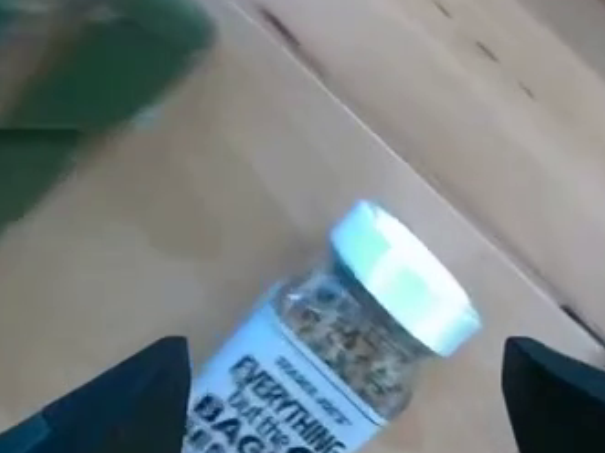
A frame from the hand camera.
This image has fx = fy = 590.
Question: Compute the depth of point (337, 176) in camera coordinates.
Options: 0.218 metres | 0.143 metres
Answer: 0.218 metres

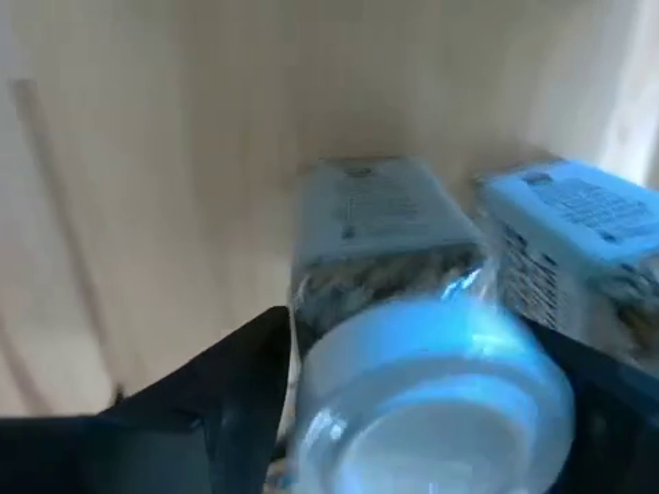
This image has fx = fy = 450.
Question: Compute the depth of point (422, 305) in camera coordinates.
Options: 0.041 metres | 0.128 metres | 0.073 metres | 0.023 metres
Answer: 0.073 metres

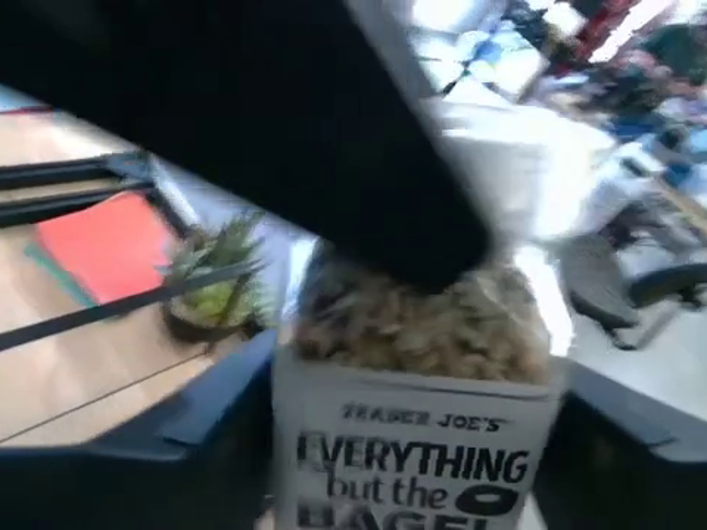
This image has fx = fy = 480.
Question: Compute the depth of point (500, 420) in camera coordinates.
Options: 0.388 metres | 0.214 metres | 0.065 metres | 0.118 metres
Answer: 0.065 metres

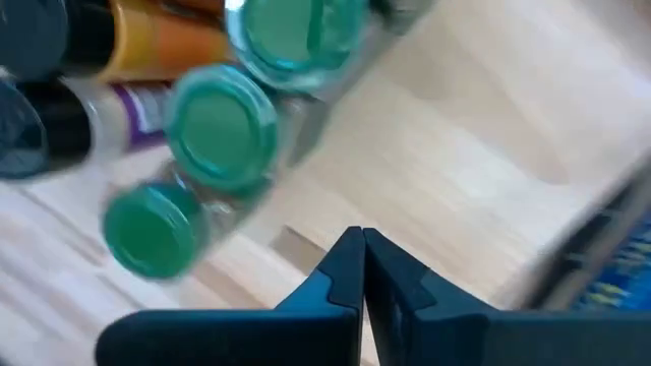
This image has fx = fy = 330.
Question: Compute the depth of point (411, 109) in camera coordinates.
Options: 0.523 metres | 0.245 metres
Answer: 0.245 metres

